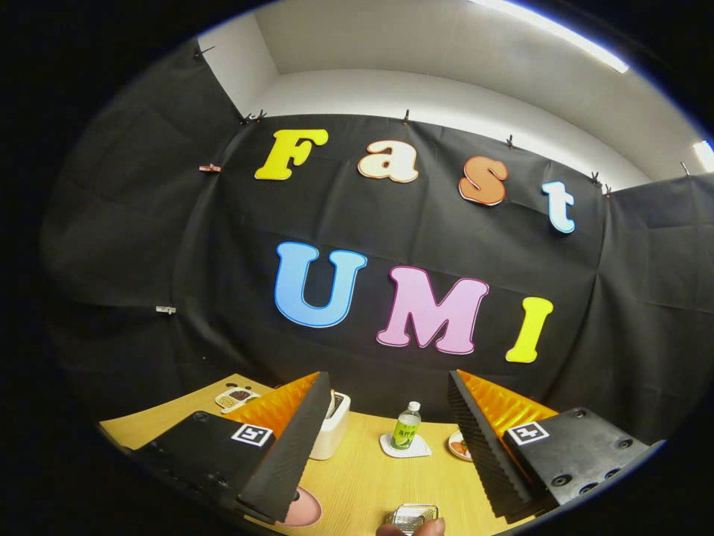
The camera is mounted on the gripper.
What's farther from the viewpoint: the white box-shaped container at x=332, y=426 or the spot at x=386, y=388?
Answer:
The spot at x=386, y=388.
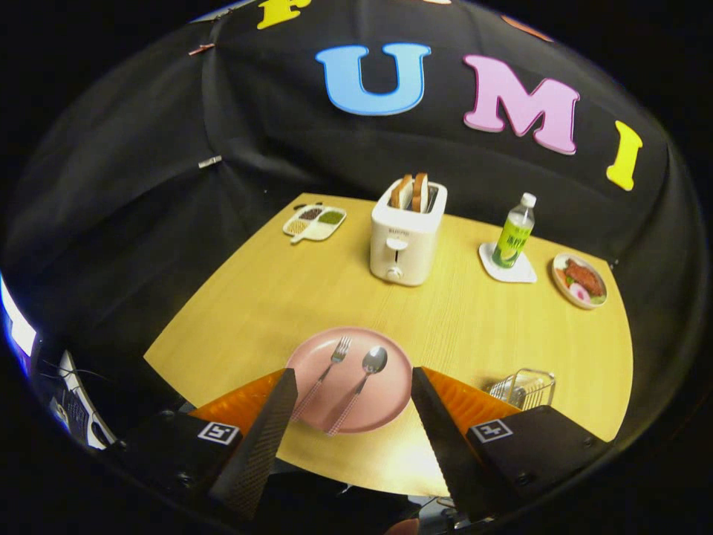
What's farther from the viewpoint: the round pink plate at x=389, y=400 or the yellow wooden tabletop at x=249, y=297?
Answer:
The yellow wooden tabletop.
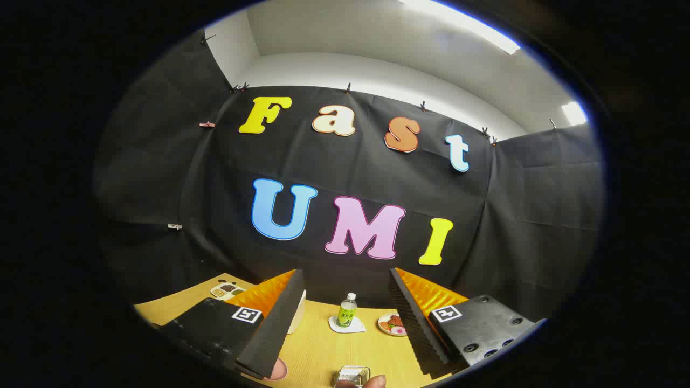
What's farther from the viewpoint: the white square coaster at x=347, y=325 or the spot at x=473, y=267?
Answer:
The spot at x=473, y=267.
